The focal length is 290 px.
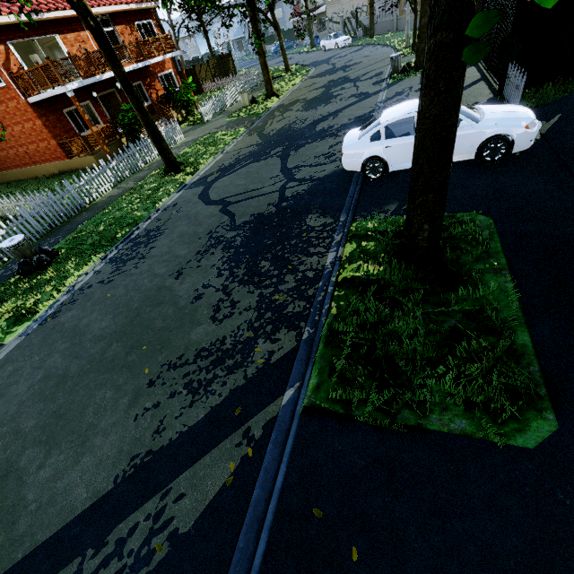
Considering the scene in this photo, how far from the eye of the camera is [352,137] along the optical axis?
806cm

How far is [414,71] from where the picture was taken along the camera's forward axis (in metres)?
15.9

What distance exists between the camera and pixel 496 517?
2645mm

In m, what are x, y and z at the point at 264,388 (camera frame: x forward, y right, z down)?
(4.27, -0.34, 1.51)

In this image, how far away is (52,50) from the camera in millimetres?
18672

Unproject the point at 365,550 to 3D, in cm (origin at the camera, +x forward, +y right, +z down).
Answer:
(273, 75, 250)

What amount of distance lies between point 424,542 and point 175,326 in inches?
192

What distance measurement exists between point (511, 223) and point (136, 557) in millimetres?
7507

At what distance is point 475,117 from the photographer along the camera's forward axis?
6848 millimetres

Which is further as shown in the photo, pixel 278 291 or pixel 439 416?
pixel 278 291

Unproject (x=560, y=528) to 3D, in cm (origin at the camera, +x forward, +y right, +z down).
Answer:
(249, 238, 210)

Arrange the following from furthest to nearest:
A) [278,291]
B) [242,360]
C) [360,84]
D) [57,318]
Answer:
[360,84] > [57,318] > [278,291] > [242,360]

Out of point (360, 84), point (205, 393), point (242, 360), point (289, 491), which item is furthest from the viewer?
point (360, 84)

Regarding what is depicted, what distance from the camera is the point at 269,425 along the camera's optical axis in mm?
3871

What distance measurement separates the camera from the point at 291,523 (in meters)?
3.04

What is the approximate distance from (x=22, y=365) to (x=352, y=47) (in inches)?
1541

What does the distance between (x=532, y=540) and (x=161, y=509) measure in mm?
3767

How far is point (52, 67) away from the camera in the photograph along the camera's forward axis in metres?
13.0

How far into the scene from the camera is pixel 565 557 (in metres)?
2.37

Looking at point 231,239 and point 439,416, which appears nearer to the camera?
point 439,416

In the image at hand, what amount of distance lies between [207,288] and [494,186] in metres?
6.71

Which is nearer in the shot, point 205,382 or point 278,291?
point 205,382

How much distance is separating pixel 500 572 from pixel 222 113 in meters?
24.0
